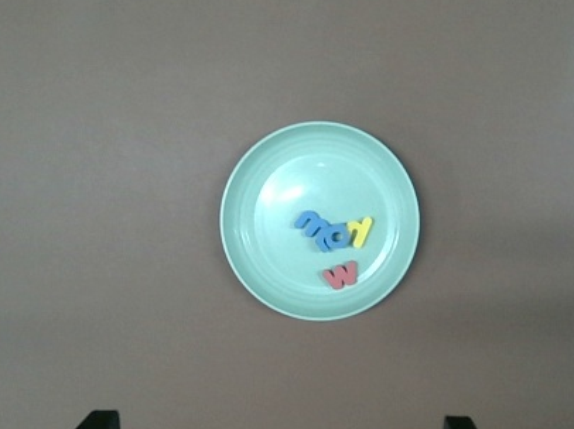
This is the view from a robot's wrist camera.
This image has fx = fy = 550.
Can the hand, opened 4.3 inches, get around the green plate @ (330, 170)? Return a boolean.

false

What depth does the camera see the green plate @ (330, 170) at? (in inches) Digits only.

22.3

